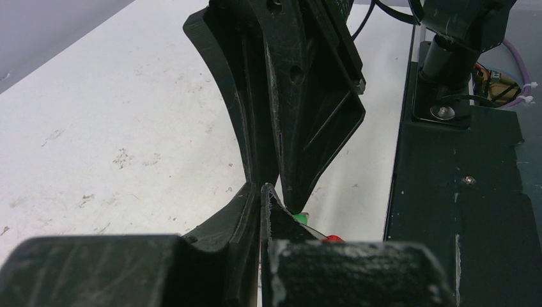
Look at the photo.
Prompt: How far apart are the surface at [533, 213] and the surface at [36, 54] in real space, point to point, in m?
Response: 0.886 meters.

Prompt: Which lies at the greater depth: the surface at [301, 39] or the surface at [533, 213]?
Response: The surface at [533, 213].

Prompt: Need to know if the surface at [427, 117] is further from the camera than the surface at [367, 57].
Response: No.

Prompt: In terms of depth, which comes first from the camera: the surface at [523, 234] or the surface at [36, 54]?
Response: The surface at [523, 234].

Prompt: I want to know how far the surface at [434, 43] is from the camera. Report lengths in m.
Response: 0.373 meters.

Prompt: Estimate the real-world distance between the surface at [301, 39] and the surface at [427, 117]. Report lengths in m.
Response: 0.310 meters.

